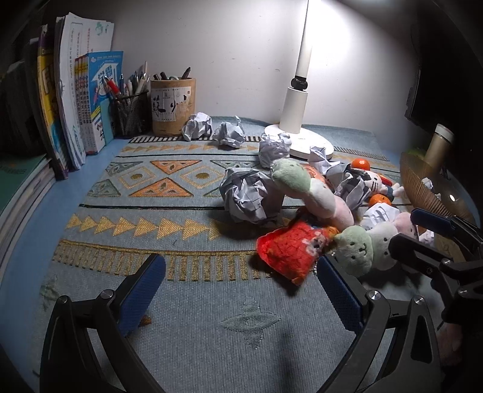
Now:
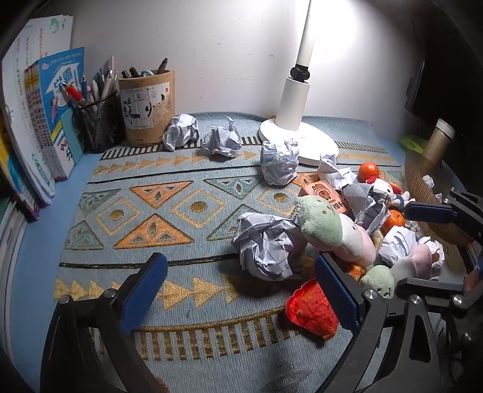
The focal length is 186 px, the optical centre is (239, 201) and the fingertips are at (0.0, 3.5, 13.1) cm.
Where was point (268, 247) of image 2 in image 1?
[246, 191]
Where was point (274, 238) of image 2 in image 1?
[252, 184]
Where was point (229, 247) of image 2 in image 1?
[221, 202]
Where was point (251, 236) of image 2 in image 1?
[233, 182]
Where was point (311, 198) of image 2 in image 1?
[285, 159]
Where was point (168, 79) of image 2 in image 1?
[190, 84]
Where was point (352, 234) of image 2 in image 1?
[322, 190]
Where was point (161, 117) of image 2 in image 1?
[182, 114]
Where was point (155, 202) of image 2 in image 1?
[168, 171]
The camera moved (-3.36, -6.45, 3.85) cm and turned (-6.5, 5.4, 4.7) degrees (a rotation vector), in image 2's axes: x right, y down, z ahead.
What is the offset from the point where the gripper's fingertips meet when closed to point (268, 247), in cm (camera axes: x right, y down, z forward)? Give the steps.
In image 1: (246, 191)
Lens distortion: small
Without the rotation = (246, 191) rotated by (6.5, -5.4, -4.7) degrees = (227, 170)
Disparity in y = 170 - 247 = -77 px
Pixels from centre = 170 - 201 = -31 px
Depth = (focal length * move down - pixels from centre * move ahead) / disparity = (186 * (-6.45) - (-31) * 3.85) / (-77) = (-1199.7 - (-119.35)) / (-77) = -1080.35 / (-77) = 14.0 cm
Right of the camera = (x - centre x) * depth / focal length = (268 - 239) * 14.0 / 186 = 2.2 cm
Down from the camera = (y - centre y) * depth / focal length = (247 - 201) * 14.0 / 186 = 3.5 cm
From the fingertips = (right, down, depth) - fingertips = (2.2, 3.5, 14.0) - (0.0, 3.5, 13.1) = (2.2, 0.0, 0.9) cm
If I closed now, would that point be between the fingertips? maybe
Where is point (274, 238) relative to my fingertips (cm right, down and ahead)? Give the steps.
In image 1: (252, 184)
Lens distortion: small
Without the rotation = (252, 184) rotated by (6.5, -5.4, -4.7) degrees = (232, 162)
Disparity in y = 162 - 238 = -76 px
Pixels from centre = 162 - 201 = -39 px
Depth = (focal length * move down - pixels from centre * move ahead) / disparity = (186 * (-6.45) - (-39) * 3.85) / (-76) = (-1199.7 - (-150.15)) / (-76) = -1049.55 / (-76) = 13.8 cm
Right of the camera = (x - centre x) * depth / focal length = (274 - 239) * 13.8 / 186 = 2.6 cm
Down from the camera = (y - centre y) * depth / focal length = (238 - 201) * 13.8 / 186 = 2.7 cm
From the fingertips = (right, down, depth) - fingertips = (2.6, 2.7, 13.8) - (0.0, 3.5, 13.1) = (2.6, -0.8, 0.7) cm
If I closed now, would that point be between the fingertips? maybe
